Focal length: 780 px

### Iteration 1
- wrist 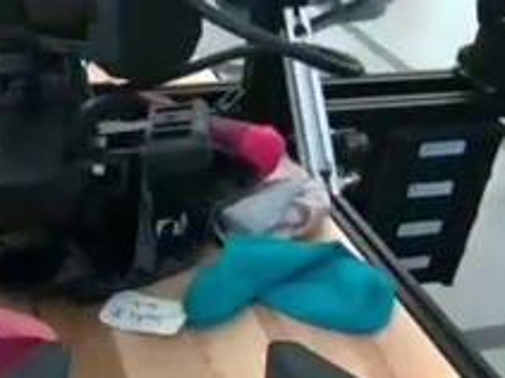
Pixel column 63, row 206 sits 400 mm from the camera.
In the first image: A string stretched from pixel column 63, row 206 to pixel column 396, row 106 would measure 413 mm.
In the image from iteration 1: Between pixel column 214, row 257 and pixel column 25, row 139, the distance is 162 mm.

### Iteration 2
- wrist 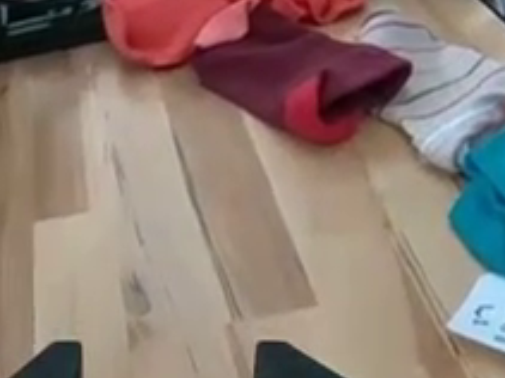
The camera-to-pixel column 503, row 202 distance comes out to 373 mm.
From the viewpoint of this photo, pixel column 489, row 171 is 385 mm away.

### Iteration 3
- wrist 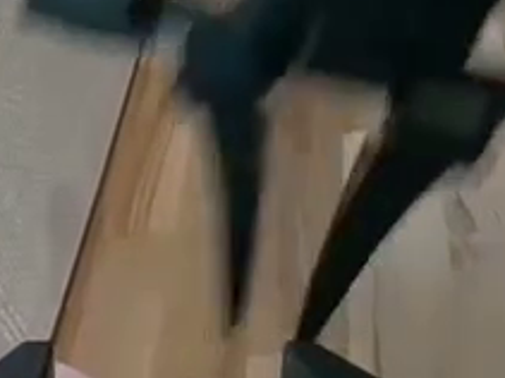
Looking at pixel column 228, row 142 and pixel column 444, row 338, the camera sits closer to pixel column 228, row 142.
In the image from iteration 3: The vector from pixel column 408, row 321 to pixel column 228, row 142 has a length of 157 mm.

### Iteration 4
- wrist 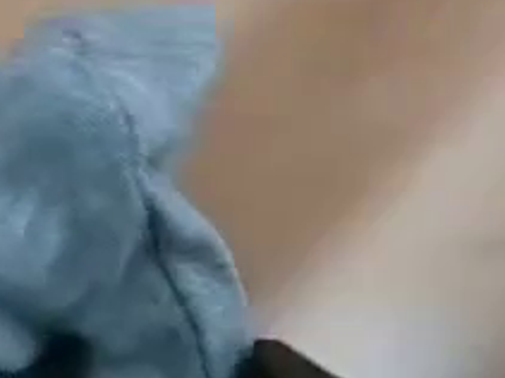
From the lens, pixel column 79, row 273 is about 98 mm away.
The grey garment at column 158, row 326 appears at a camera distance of 99 mm.

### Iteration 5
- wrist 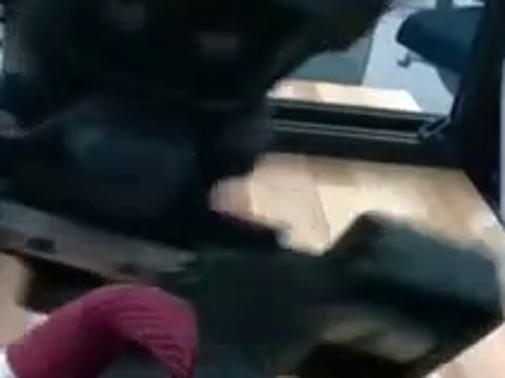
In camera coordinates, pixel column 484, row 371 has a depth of 435 mm.
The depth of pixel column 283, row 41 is 148 mm.
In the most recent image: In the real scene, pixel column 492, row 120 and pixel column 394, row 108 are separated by 120 mm, point to point.
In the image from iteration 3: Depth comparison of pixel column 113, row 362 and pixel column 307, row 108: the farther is pixel column 307, row 108.
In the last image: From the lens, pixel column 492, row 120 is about 649 mm away.
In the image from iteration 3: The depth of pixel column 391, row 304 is 346 mm.
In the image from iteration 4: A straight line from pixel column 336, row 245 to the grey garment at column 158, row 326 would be 30 mm long.
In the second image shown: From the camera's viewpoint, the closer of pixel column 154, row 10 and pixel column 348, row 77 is pixel column 348, row 77.
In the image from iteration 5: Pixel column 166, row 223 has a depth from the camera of 165 mm.
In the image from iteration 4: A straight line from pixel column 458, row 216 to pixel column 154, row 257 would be 47 mm long.
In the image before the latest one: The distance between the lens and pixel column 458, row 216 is 121 mm.
